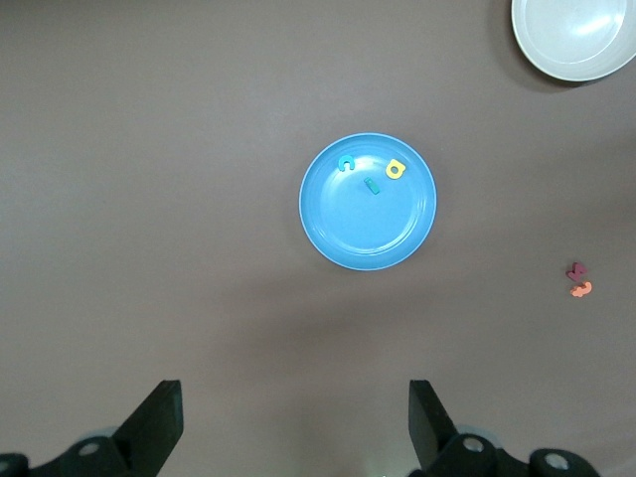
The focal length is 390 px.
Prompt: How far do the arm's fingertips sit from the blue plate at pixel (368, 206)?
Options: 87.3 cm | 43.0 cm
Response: 43.0 cm

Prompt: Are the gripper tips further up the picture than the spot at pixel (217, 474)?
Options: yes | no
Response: yes

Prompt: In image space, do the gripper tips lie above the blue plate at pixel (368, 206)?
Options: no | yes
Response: no

